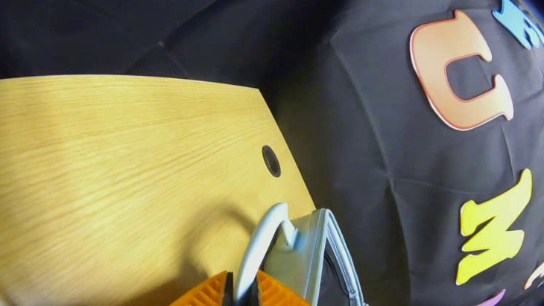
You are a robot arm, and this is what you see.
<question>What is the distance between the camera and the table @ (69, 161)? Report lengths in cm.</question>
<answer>7.9 centimetres.</answer>
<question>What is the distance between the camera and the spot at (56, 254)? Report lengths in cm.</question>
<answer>5.5 centimetres.</answer>
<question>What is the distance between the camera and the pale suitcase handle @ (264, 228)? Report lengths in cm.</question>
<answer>13.9 centimetres.</answer>
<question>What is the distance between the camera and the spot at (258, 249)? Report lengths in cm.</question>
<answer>12.8 centimetres.</answer>
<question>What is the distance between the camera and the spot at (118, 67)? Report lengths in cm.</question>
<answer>38.6 centimetres.</answer>
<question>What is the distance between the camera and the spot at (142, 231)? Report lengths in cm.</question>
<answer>10.3 centimetres.</answer>
